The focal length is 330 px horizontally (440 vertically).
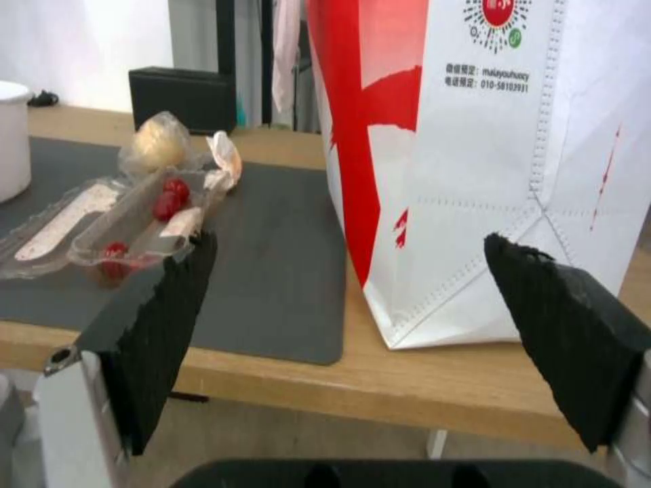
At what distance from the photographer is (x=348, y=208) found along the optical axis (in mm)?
294

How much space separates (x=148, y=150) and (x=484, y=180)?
470 mm

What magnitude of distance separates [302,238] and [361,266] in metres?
0.140

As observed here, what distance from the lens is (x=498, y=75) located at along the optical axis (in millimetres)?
216

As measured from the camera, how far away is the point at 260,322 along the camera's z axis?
293 mm

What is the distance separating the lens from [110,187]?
16.53 inches

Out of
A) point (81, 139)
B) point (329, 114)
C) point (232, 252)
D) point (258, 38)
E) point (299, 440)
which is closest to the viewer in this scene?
point (329, 114)

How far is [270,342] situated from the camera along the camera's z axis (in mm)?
275

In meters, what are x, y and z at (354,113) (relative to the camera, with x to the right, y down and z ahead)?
(0.021, -0.073, 0.255)

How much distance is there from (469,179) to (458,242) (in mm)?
37

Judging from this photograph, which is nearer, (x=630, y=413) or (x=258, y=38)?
(x=630, y=413)

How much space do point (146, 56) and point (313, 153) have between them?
0.509 m

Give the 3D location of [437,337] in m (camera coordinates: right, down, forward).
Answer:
(0.094, 0.063, 0.280)

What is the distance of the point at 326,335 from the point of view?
0.288 metres

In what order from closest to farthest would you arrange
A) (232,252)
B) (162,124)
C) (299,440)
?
(232,252)
(162,124)
(299,440)

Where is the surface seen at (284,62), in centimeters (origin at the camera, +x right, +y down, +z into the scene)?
(-3.7, -11.3, 28.3)

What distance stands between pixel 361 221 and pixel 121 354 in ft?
0.735

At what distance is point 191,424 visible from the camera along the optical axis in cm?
111.6

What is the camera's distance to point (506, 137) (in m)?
0.228

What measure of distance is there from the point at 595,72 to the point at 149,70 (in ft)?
2.597

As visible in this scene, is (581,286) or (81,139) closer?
(581,286)

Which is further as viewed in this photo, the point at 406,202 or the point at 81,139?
the point at 81,139

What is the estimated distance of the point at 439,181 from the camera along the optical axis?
0.233 meters
